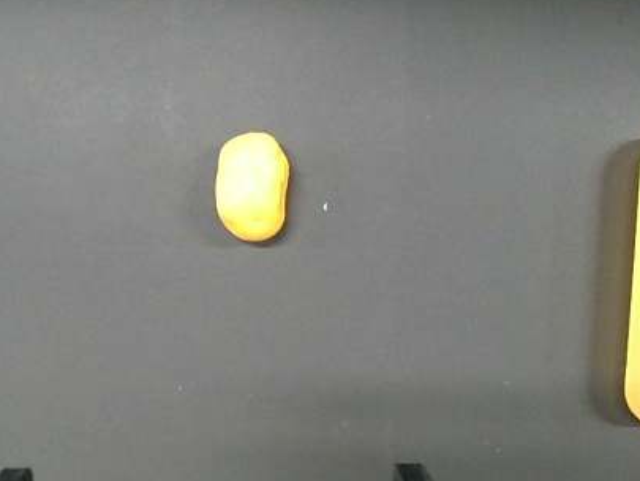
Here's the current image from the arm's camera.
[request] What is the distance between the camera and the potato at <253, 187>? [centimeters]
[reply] approximately 51.1 centimeters
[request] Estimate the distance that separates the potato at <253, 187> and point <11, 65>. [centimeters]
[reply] approximately 26.1 centimeters
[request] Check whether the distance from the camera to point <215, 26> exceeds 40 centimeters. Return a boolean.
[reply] true
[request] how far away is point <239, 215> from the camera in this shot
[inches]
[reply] approximately 20.3 inches
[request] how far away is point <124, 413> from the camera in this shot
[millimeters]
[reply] approximately 561 millimeters
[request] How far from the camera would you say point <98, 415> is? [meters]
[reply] approximately 0.560 meters
